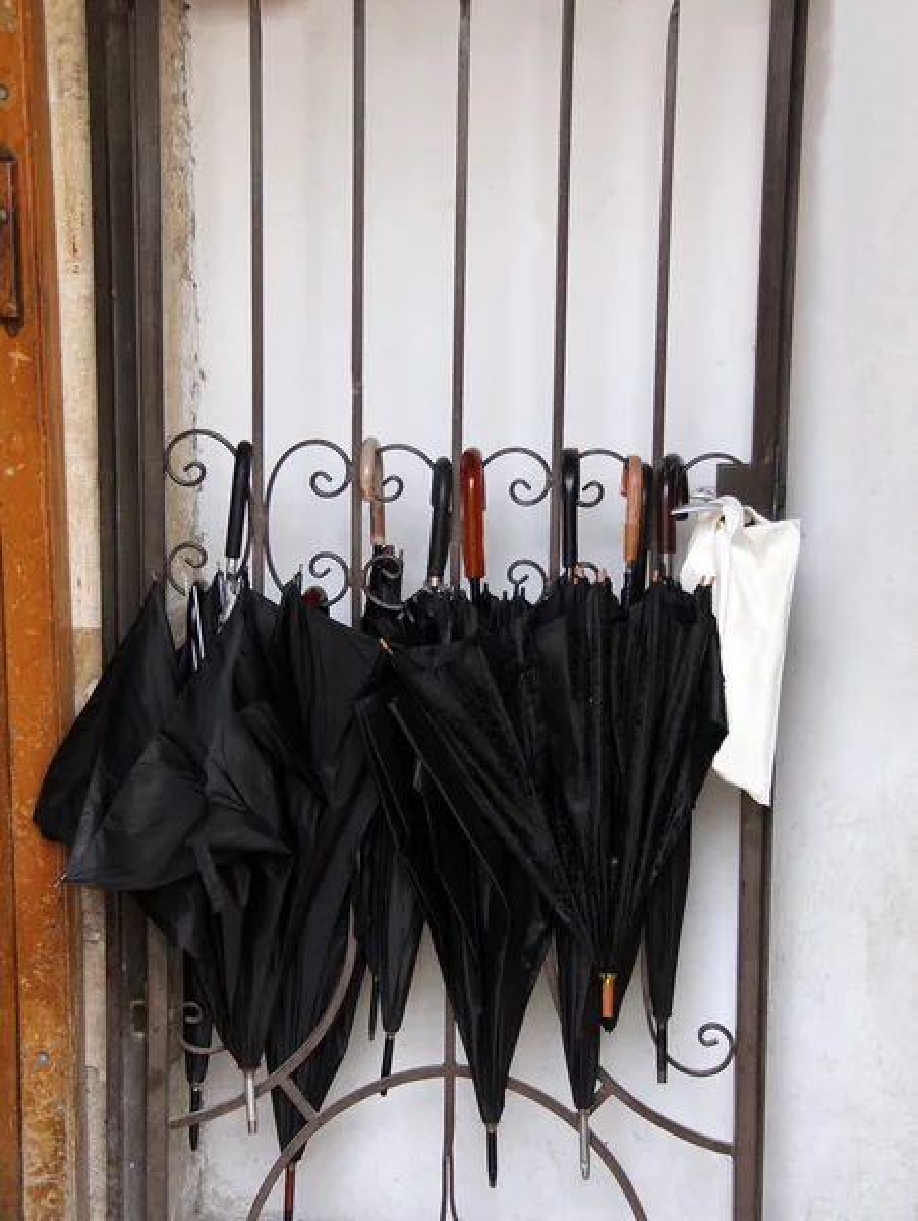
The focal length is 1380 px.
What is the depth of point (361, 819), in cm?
166.0
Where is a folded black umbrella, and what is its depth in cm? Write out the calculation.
Pixel: (463, 892)
Edge pixels: (393, 676), (495, 1181)
Size in pixels = √((495 − 393)² + (1181 − 676)²) = 515 px
Real size ≈ 61.2 cm
Depth = focal length × real size / size in pixels = 1380 × 61.2 / 515 = 164.0 cm
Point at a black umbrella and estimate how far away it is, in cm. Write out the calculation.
Pixel: (579, 792)
Edge pixels: (572, 450), (585, 1177)
Size in pixels = √((585 − 572)² + (1177 − 450)²) = 727 px
Real size ≈ 85.3 cm
Depth = focal length × real size / size in pixels = 1380 × 85.3 / 727 = 161.9 cm
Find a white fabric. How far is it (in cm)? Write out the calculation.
Pixel: (748, 627)
Edge pixels: (731, 497), (760, 802)
Size in pixels = √((760 − 731)² + (802 − 497)²) = 306 px
Real size ≈ 36.2 cm
Depth = focal length × real size / size in pixels = 1380 × 36.2 / 306 = 163.3 cm
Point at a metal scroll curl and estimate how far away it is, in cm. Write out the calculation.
Pixel: (324, 493)
Edge pixels: (312, 438), (328, 603)
Size in pixels = √((328 − 312)² + (603 − 438)²) = 166 px
Real size ≈ 22.1 cm
Depth = focal length × real size / size in pixels = 1380 × 22.1 / 166 = 183.7 cm
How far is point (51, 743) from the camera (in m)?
1.710
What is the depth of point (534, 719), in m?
1.625
